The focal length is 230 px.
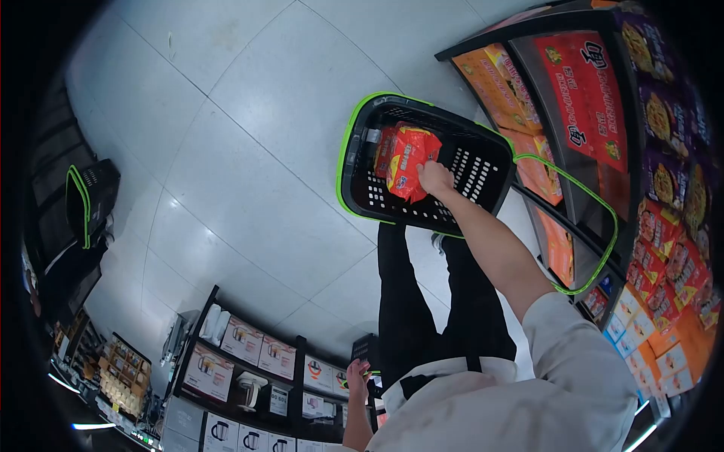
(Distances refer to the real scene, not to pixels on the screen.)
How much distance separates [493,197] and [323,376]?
6.144 feet

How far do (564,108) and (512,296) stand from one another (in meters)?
0.587

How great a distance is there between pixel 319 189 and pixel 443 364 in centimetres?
92.2

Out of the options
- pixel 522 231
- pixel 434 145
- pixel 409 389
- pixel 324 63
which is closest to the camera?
pixel 409 389

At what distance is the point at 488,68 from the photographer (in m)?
0.519

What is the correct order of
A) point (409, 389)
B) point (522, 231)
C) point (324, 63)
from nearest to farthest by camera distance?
point (409, 389) → point (324, 63) → point (522, 231)

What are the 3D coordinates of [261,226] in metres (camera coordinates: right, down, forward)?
(-0.624, -0.083, 1.150)

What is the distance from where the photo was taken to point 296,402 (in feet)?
4.317

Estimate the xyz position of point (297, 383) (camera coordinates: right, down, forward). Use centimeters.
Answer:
(-60.0, 109.3, 145.1)

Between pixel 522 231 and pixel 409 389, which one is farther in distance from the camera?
pixel 522 231

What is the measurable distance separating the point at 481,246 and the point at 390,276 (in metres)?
0.411

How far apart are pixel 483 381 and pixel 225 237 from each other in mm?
1416

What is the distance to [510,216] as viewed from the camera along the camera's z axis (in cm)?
123.2

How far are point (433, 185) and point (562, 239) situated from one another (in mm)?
1041

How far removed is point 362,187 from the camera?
2.635ft

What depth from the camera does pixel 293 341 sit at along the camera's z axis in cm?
177.0

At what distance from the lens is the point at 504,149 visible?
0.590 meters

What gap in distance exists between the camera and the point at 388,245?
823 millimetres

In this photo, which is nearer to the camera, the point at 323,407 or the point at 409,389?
the point at 409,389

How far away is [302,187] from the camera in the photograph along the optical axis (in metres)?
1.064

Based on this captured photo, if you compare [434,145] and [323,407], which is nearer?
[434,145]

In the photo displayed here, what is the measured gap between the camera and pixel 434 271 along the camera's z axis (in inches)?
54.84

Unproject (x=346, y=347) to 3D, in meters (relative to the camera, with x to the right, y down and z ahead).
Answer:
(-0.288, 1.042, 2.082)
